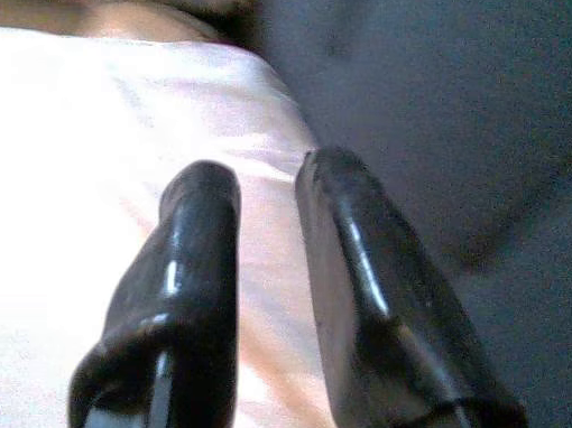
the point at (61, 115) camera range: 33.7 centimetres
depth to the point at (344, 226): 6.8 centimetres
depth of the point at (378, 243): 6.4 centimetres
